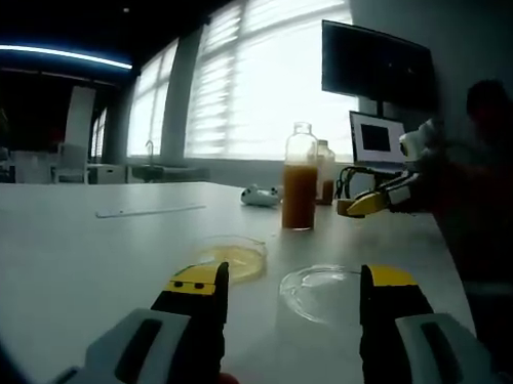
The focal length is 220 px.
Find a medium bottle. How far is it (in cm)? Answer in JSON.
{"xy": [299, 177], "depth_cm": 41.4}
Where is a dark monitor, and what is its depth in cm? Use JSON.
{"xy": [379, 67], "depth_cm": 86.7}
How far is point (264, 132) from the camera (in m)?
1.606
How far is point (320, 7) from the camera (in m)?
1.389
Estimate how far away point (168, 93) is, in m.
2.421
